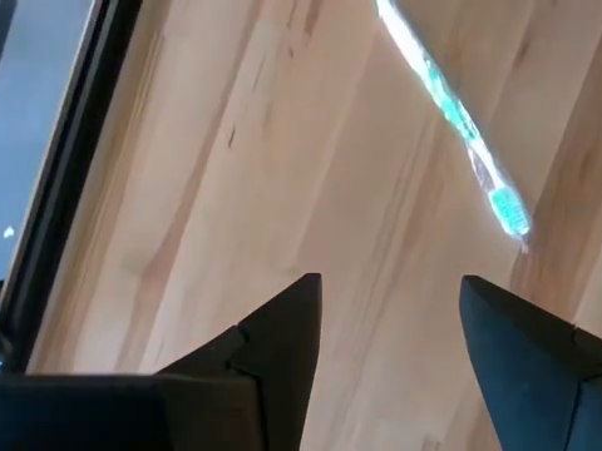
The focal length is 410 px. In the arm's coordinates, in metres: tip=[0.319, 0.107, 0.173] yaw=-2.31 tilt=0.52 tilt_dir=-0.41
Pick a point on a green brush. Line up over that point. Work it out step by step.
Green brush: at (458, 119)
Where the gripper would land: (415, 292)
Gap right in the picture ≈ 0.031 m
Gap up in the picture ≈ 0.110 m
Picture right, in the arm's axes = (cos(yaw), sin(yaw)) = (cos(-2.31), sin(-2.31)) = (-0.674, -0.739)
Picture up, in the arm's axes = (-sin(yaw), cos(yaw)) = (0.739, -0.674)
Move = gap right · picture right + gap up · picture up = 0.031 · (-0.674, -0.739) + 0.110 · (0.739, -0.674) = (0.060, -0.097) m
New position = tip + move = (0.319, 0.107) + (0.060, -0.097) = (0.379, 0.010) m
Distance to move = √(0.060² + (-0.097)²) = 0.114 m
Lined up to begin with (within 0.02 m)? 0.114 ≥ 0.02, so no
